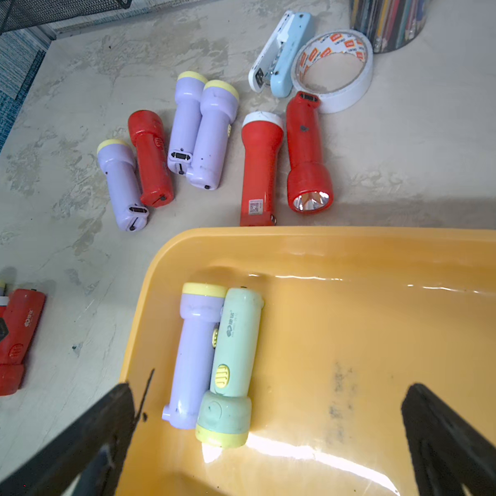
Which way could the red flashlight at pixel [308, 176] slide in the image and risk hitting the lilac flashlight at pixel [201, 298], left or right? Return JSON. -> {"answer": "left"}
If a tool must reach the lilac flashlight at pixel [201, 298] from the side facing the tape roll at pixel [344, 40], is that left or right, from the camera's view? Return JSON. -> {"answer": "right"}
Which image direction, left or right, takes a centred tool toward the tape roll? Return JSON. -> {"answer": "right"}
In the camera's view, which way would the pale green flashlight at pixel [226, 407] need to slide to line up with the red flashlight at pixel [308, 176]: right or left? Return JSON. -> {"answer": "right"}
